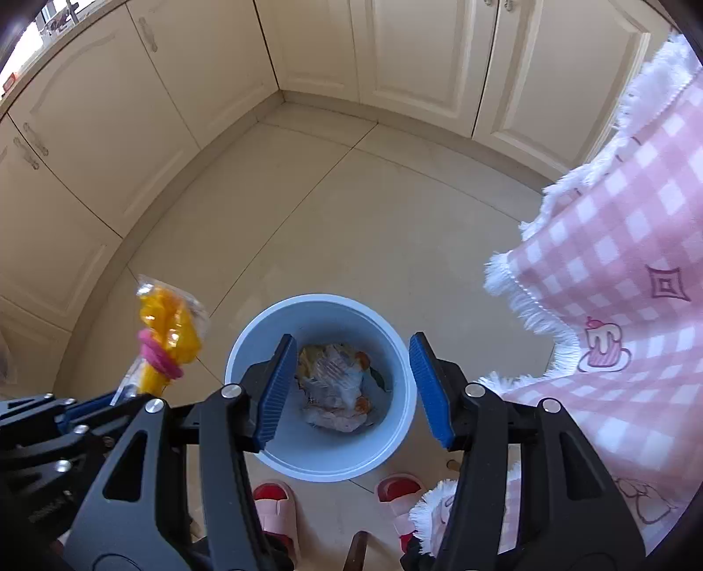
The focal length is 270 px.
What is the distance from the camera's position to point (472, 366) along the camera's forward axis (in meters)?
0.528

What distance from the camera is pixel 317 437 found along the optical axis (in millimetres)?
435

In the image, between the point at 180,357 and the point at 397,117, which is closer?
the point at 180,357

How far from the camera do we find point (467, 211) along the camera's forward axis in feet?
2.280

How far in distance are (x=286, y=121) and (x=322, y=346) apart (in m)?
0.918

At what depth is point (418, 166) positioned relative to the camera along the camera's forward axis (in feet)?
2.558

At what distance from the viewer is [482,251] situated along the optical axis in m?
0.640

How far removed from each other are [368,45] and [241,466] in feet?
2.981

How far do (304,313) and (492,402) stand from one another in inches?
12.92

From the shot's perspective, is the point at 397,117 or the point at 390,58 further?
the point at 397,117

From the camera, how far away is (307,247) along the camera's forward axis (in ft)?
2.258

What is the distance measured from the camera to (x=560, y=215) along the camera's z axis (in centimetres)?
12.1

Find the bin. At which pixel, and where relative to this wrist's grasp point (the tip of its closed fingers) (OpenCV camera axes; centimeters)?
[321,307], offset (-4.3, 1.2, 23.4)

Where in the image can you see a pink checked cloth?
(615, 285)

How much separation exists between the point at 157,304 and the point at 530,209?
880 millimetres

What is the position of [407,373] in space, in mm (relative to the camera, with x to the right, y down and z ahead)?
(64, 121, 301)

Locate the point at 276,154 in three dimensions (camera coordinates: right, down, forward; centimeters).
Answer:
(-26.7, -40.9, 86.5)

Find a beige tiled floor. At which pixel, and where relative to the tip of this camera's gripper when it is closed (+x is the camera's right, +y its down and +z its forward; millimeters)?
(351, 219), offset (-4, -175, 584)

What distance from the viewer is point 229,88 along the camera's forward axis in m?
0.752

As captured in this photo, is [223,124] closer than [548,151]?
No
